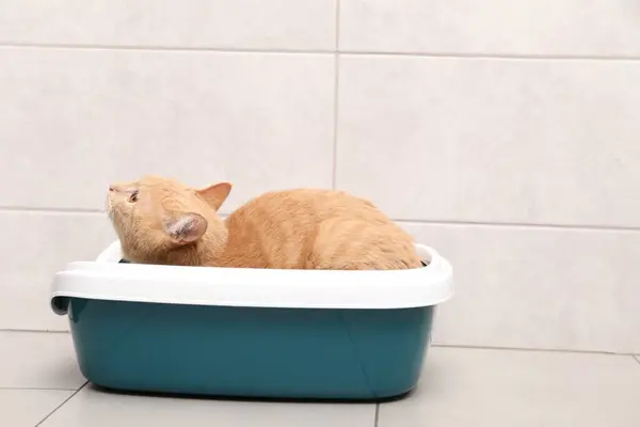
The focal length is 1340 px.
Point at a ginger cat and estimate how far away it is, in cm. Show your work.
Location: (255, 230)
Edges: (110, 217), (413, 242)
Size in the image = √((413 − 110)² + (242 − 217)²) = 304 px
Physical size ≈ 38.8 cm
Distance = focal length × physical size ÷ size in the image = 1340 × 38.8 ÷ 304 = 171.0 cm
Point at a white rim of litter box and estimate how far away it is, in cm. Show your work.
Location: (253, 283)
Edges: (54, 283), (451, 286)
Size in the image = √((451 − 54)² + (286 − 283)²) = 397 px
Physical size ≈ 48.3 cm
Distance = focal length × physical size ÷ size in the image = 1340 × 48.3 ÷ 397 = 163.0 cm
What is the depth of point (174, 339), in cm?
165.6
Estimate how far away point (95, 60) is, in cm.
201.5
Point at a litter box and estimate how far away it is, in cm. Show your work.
Location: (250, 328)
Edges: (51, 305), (429, 331)
Size in the image = √((429 − 51)² + (331 − 305)²) = 379 px
Physical size ≈ 46.6 cm
Distance = focal length × physical size ÷ size in the image = 1340 × 46.6 ÷ 379 = 164.8 cm
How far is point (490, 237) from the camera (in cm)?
201.0
